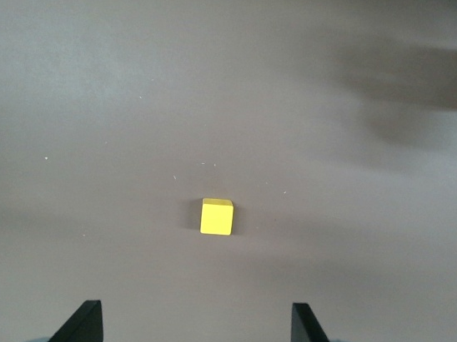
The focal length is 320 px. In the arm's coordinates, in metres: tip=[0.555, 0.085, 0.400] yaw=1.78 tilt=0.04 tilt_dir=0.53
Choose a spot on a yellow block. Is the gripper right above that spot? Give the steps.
Yellow block: at (218, 210)
Where the gripper would land: (209, 192)
Error right in the image ≈ 0.013 m
Error up in the image ≈ -0.023 m
Image right, in the arm's axes = (cos(yaw), sin(yaw)) = (cos(1.78), sin(1.78)) = (-0.208, 0.978)
Image up, in the arm's axes = (-sin(yaw), cos(yaw)) = (-0.978, -0.208)
Move = error right × image right + error up × image up = 0.013 × (-0.208, 0.978) + (-0.023) × (-0.978, -0.208) = (0.020, 0.017) m
Target = tip + move = (0.555, 0.085) + (0.020, 0.017) = (0.575, 0.102) m
Distance to move = √(0.020² + 0.017²) = 0.026 m
Lined up (within 0.02 m)? 0.026 ≥ 0.02, so no
